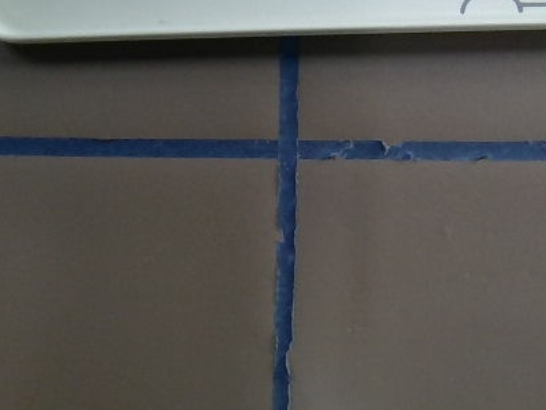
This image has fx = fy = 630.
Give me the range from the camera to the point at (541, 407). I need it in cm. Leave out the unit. 29.8
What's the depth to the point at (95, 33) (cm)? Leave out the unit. 33.0
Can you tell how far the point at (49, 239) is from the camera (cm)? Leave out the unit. 33.3
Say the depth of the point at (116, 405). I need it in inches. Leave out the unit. 12.6
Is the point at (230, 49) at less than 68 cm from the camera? Yes.
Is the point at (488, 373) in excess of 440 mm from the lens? No.
